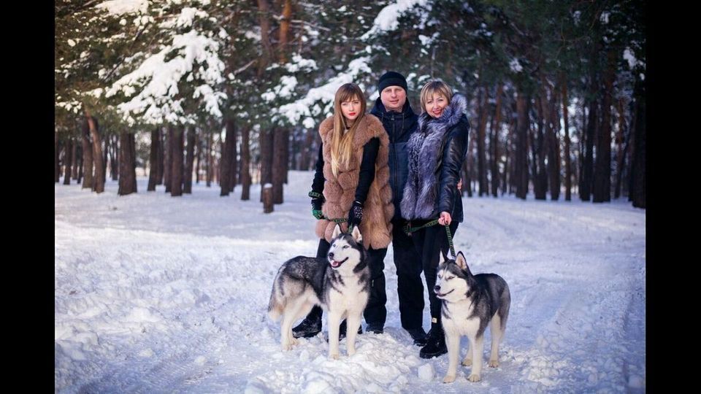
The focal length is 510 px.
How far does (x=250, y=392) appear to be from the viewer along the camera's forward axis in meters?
3.25

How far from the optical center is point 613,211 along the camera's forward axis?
15.8m

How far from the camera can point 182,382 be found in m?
3.58

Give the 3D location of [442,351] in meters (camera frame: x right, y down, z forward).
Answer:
(0.77, 1.29, 4.25)

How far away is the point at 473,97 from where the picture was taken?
27297 millimetres

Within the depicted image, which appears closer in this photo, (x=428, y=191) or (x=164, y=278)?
(x=428, y=191)

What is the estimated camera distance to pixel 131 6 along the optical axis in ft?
21.7

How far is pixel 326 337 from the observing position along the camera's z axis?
15.4 ft

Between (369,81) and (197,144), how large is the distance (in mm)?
27728

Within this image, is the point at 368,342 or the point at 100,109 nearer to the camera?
the point at 368,342

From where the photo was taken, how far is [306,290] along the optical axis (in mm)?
4441

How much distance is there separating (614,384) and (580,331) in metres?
1.47

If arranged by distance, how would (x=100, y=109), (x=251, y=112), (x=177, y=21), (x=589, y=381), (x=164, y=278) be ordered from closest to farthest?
(x=589, y=381)
(x=164, y=278)
(x=177, y=21)
(x=100, y=109)
(x=251, y=112)

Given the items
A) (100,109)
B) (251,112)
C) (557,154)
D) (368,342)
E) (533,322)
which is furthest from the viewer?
(557,154)

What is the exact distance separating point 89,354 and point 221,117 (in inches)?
477

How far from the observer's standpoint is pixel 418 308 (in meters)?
4.79

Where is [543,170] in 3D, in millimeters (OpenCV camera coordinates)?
(9336, -1288, 24531)

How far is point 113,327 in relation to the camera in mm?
4535

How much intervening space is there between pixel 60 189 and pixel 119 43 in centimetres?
1462

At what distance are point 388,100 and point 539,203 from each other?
17827 millimetres

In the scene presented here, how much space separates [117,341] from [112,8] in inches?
176

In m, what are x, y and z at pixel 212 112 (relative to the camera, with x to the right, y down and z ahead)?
(-3.59, -2.19, 13.16)

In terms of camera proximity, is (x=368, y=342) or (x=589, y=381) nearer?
(x=589, y=381)
